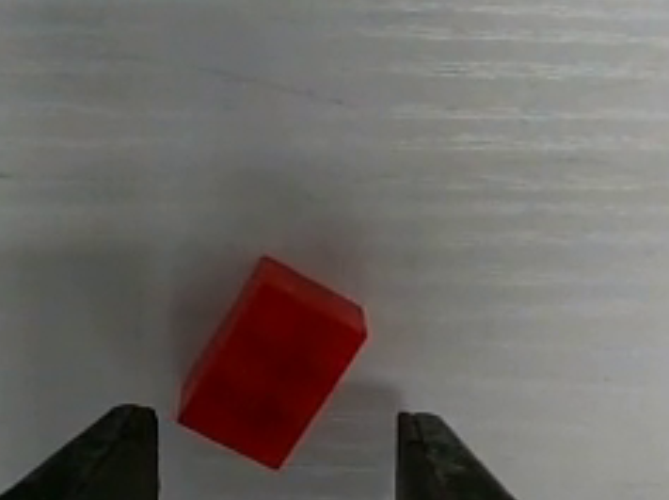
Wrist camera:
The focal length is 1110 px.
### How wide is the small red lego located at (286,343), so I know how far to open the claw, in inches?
Something like 0.7 inches.

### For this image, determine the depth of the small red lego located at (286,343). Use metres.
0.147 metres, roughly.

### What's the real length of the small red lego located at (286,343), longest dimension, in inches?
It's about 1.0 inches long.

